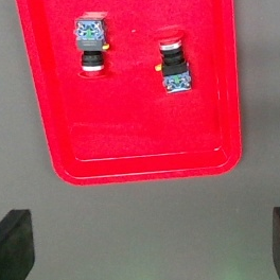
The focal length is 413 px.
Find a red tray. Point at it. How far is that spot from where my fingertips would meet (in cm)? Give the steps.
Where the fingertips would meet: at (154, 235), depth ≈ 16.4 cm
Red tray: at (136, 128), depth ≈ 58.8 cm
Forward = object depth - fingertip depth = 58.8 - 16.4 = 42.4 cm
Right of the fingertips ≈ -5.3 cm
Down from the fingertips ≈ 0.8 cm
Distance = √(forward² + right² + down²) = √(42.4² + (-5.3)² + 0.8²) = 42.7 cm
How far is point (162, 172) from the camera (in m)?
0.585
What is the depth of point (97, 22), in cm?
52.1
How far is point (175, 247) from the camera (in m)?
0.653
